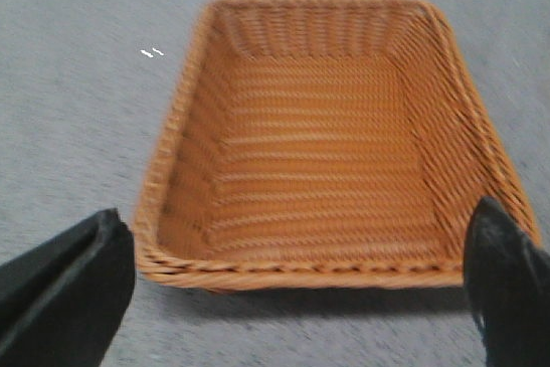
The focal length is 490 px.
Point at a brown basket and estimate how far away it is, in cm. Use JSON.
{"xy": [330, 153], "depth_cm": 41.6}
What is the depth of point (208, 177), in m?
0.38
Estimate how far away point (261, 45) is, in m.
0.52
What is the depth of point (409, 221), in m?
0.36
